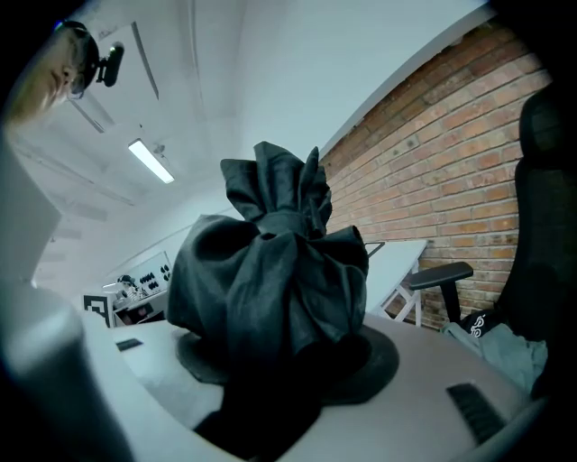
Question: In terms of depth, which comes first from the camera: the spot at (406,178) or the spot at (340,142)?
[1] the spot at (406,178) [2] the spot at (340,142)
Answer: 1

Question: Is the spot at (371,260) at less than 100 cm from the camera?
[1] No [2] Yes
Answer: 2

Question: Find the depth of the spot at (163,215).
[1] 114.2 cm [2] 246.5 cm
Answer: 2

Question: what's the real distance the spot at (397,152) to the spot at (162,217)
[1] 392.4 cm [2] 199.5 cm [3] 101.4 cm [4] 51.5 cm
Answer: 1

